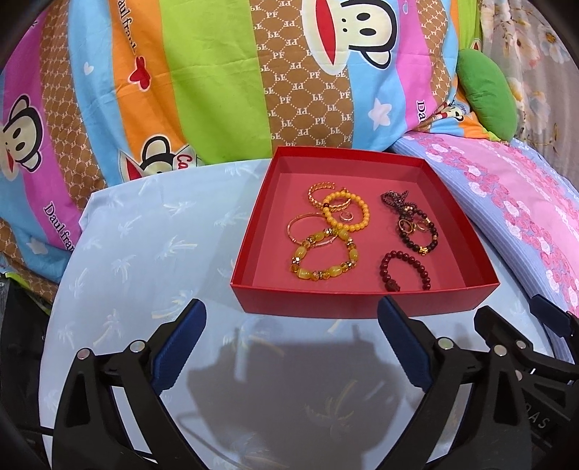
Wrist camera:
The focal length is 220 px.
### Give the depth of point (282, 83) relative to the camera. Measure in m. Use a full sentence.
The estimated depth of point (282, 83) from the camera is 0.288 m.

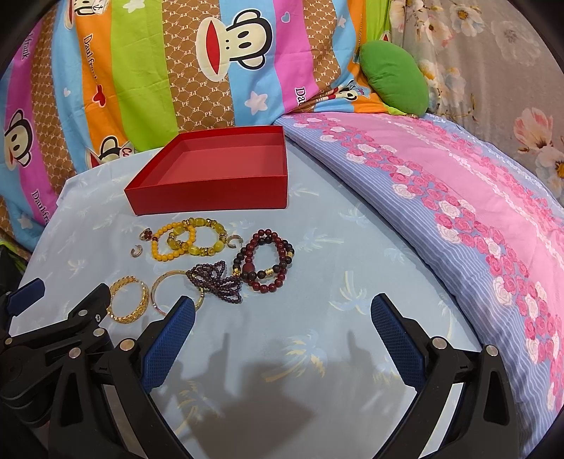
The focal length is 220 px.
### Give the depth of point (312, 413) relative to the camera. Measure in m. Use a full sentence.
The estimated depth of point (312, 413) from the camera is 0.123 m.

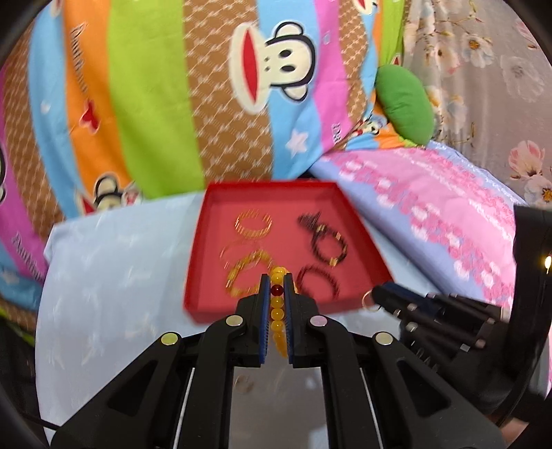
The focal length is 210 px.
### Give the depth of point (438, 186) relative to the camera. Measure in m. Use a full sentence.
The estimated depth of point (438, 186) from the camera is 0.448 m.

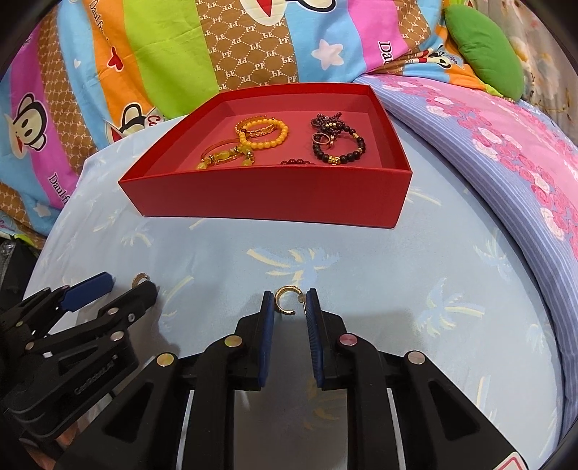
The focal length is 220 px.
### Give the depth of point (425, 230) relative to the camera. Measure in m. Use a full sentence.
The estimated depth of point (425, 230) from the camera is 0.148 m.

